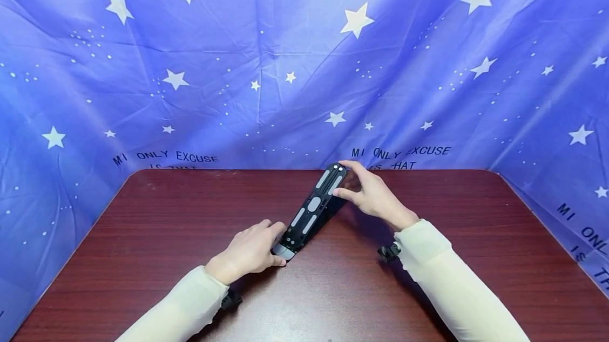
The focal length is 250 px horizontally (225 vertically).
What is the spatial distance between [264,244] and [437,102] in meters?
0.482

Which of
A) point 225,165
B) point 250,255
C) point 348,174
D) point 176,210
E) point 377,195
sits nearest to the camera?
point 250,255

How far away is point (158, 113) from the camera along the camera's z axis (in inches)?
21.71

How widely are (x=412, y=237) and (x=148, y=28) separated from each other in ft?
1.880

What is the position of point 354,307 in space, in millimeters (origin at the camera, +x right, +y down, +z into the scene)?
(87, 263, 429)

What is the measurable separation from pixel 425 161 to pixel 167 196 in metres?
0.676

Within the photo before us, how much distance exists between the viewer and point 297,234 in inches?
19.75

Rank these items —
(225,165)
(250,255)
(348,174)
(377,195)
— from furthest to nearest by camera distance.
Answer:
(225,165) → (348,174) → (377,195) → (250,255)

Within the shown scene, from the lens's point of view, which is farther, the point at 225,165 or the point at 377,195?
the point at 225,165

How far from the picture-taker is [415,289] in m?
0.452

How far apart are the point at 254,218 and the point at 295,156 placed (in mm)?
207

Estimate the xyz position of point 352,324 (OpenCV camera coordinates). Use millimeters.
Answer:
(78, 281, 409)

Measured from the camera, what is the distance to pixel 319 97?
513 mm

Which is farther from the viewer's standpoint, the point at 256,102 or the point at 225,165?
the point at 225,165

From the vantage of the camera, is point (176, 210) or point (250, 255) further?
point (176, 210)

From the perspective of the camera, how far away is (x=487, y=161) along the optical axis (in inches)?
27.10

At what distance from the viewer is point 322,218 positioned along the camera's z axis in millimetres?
557

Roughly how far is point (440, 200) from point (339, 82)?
0.385 meters

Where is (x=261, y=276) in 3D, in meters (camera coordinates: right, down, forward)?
(-0.080, 0.220, 0.464)

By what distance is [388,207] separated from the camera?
43.0cm

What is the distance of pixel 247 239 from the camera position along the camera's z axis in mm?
422

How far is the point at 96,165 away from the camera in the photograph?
0.561 m

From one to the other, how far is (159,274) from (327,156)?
47.3 cm
